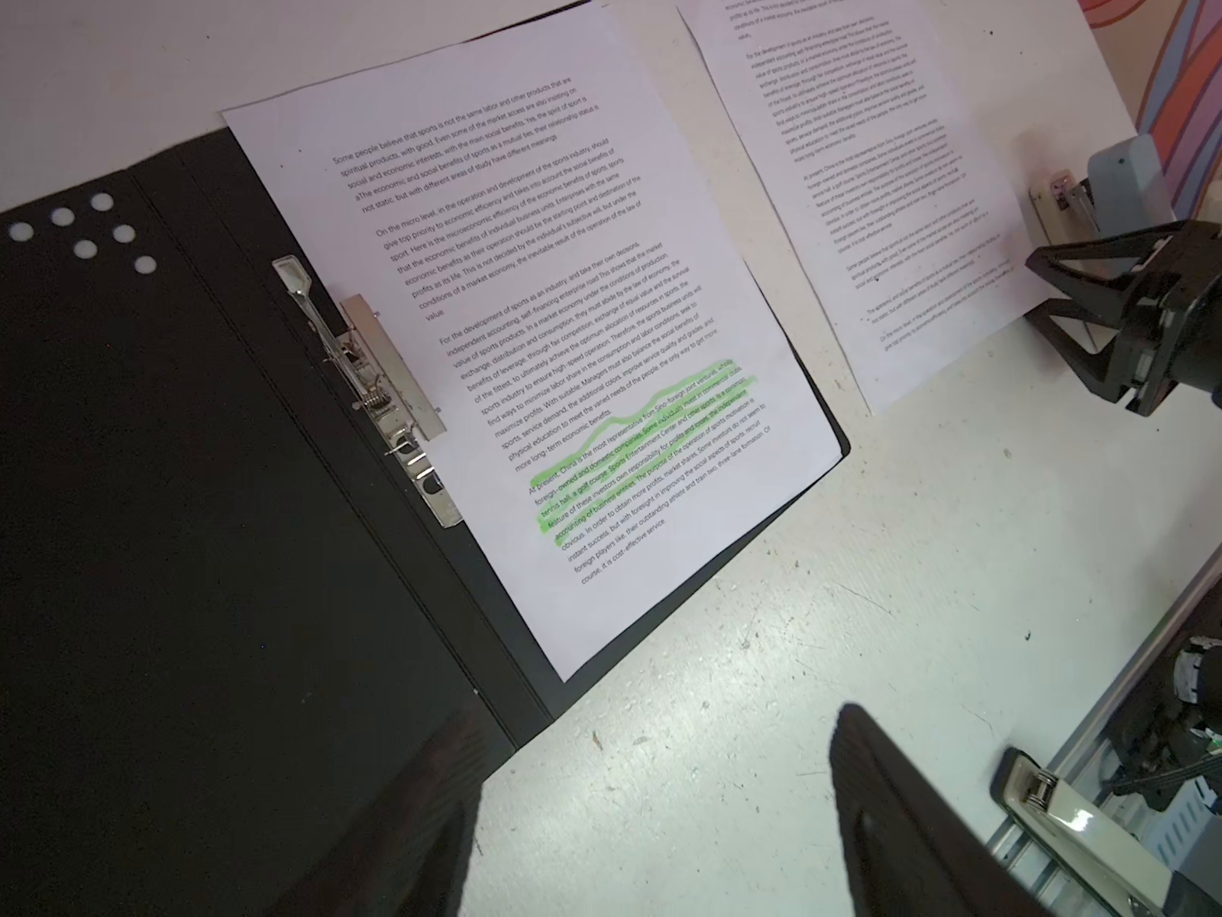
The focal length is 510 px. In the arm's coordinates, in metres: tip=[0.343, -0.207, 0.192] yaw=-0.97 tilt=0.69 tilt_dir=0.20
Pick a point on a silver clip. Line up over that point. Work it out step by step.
Silver clip: pixel (363, 354)
Spot straight below the gripper: (537, 615)
Offset right in the image ≈ -0.087 m
Offset up in the image ≈ 0.118 m
Image right, in the arm's axes = (cos(yaw), sin(yaw)) = (cos(-0.97), sin(-0.97)) = (0.565, -0.825)
Image up, in the arm's axes = (-sin(yaw), cos(yaw)) = (0.825, 0.565)
Move = offset right * image right + offset up * image up = -0.087 * (0.565, -0.825) + 0.118 * (0.825, 0.565) = (0.048, 0.138) m
New position = tip + move = (0.343, -0.207) + (0.048, 0.138) = (0.391, -0.069) m
Distance to move = sqrt(0.048^2 + 0.138^2) = 0.146 m
Lined up already (within 0.02 m)? 0.146 >= 0.02, so no
